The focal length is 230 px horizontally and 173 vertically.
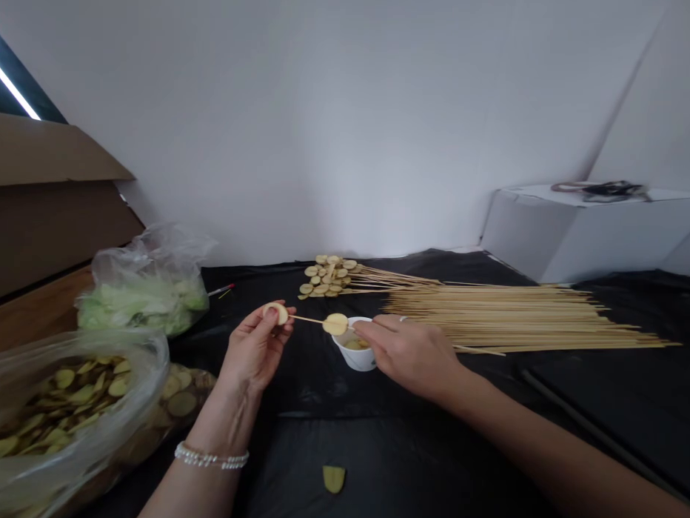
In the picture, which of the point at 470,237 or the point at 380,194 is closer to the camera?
the point at 380,194

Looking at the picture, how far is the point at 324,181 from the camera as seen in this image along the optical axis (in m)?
0.643

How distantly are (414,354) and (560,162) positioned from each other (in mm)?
743

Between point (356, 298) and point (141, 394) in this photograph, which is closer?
point (141, 394)

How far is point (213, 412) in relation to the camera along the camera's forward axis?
0.209 m

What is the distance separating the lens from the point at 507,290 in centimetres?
49.7

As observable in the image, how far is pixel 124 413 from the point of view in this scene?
0.643 ft

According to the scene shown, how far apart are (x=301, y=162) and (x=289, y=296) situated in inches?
18.83

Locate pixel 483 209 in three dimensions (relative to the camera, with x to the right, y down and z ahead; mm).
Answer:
(379, -181, 684)

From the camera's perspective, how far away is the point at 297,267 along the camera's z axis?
69.5cm

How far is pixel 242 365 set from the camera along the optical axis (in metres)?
0.237

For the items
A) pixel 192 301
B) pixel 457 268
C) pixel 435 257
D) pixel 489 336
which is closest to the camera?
pixel 489 336

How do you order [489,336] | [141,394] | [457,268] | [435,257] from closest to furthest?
1. [141,394]
2. [489,336]
3. [457,268]
4. [435,257]

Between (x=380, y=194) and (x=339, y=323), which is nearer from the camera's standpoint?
(x=339, y=323)

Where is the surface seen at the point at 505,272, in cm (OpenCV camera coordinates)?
(38.5, 4.3, 59.7)

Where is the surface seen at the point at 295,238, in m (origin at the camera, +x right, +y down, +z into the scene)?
(-0.150, -0.078, 0.676)

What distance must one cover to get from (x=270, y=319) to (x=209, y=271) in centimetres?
52.2

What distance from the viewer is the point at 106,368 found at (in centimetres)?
32.1

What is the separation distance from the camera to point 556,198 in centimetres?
48.2

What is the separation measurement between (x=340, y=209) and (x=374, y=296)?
0.338 m

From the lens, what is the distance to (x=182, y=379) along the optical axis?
0.291 meters

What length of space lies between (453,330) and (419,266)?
0.859 feet

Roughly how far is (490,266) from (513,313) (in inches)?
9.44
